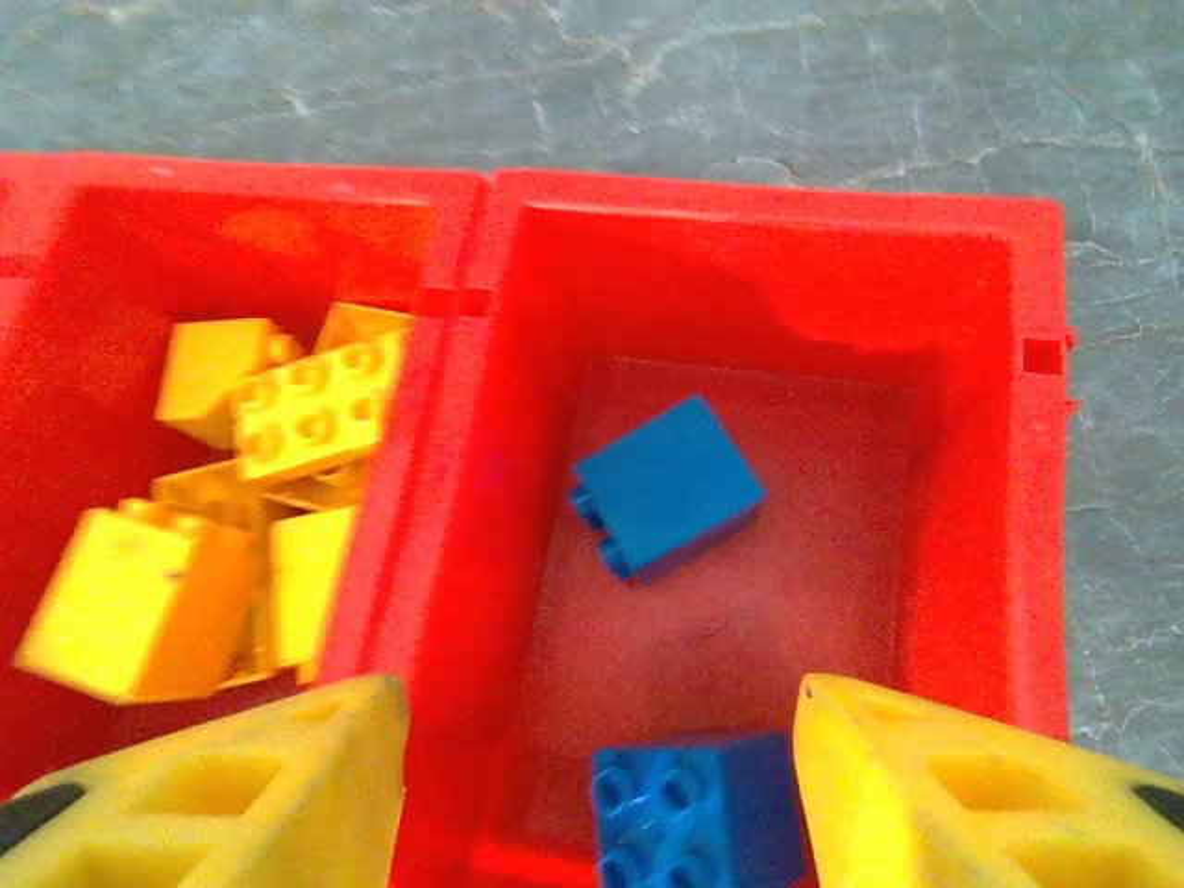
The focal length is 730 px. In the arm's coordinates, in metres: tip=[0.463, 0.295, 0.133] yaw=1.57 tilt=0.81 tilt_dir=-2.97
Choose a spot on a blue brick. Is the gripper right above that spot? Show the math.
Blue brick: pixel (700, 814)
Going straight down, the gripper lands at: (675, 702)
Offset right in the image ~ 0.008 m
Offset up in the image ~ -0.021 m
Image right, in the arm's axes = (cos(yaw), sin(yaw)) = (cos(1.57), sin(1.57)) = (0.001, 1.000)
Image up, in the arm's axes = (-sin(yaw), cos(yaw)) = (-1.000, 0.001)
Move = offset right * image right + offset up * image up = 0.008 * (0.001, 1.000) + (-0.021) * (-1.000, 0.001) = (0.021, 0.008) m
Target = tip + move = (0.463, 0.295) + (0.021, 0.008) = (0.484, 0.303) m
Distance to move = sqrt(0.021**2 + 0.008**2) = 0.022 m
Lined up (within 0.02 m)? 0.022 >= 0.02, so no
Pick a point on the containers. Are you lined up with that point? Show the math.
Containers: pixel (444, 463)
Going straight down, the gripper lands at: (675, 702)
Offset right in the image ~ -0.037 m
Offset up in the image ~ 0.045 m
Image right, in the arm's axes = (cos(yaw), sin(yaw)) = (cos(1.57), sin(1.57)) = (0.001, 1.000)
Image up, in the arm's axes = (-sin(yaw), cos(yaw)) = (-1.000, 0.001)
Move = offset right * image right + offset up * image up = -0.037 * (0.001, 1.000) + 0.045 * (-1.000, 0.001) = (-0.045, -0.037) m
Target = tip + move = (0.463, 0.295) + (-0.045, -0.037) = (0.418, 0.258) m
Distance to move = sqrt((-0.045)**2 + (-0.037)**2) = 0.058 m
Lined up (within 0.02 m)? 0.058 >= 0.02, so no
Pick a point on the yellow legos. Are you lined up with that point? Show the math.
Yellow legos: pixel (306, 417)
Going straight down, the gripper lands at: (675, 702)
Offset right in the image ~ -0.095 m
Offset up in the image ~ 0.074 m
Image right, in the arm's axes = (cos(yaw), sin(yaw)) = (cos(1.57), sin(1.57)) = (0.001, 1.000)
Image up, in the arm's axes = (-sin(yaw), cos(yaw)) = (-1.000, 0.001)
Move = offset right * image right + offset up * image up = -0.095 * (0.001, 1.000) + 0.074 * (-1.000, 0.001) = (-0.074, -0.095) m
Target = tip + move = (0.463, 0.295) + (-0.074, -0.095) = (0.389, 0.200) m
Distance to move = sqrt((-0.074)**2 + (-0.095)**2) = 0.120 m
Lined up (within 0.02 m)? 0.120 >= 0.02, so no
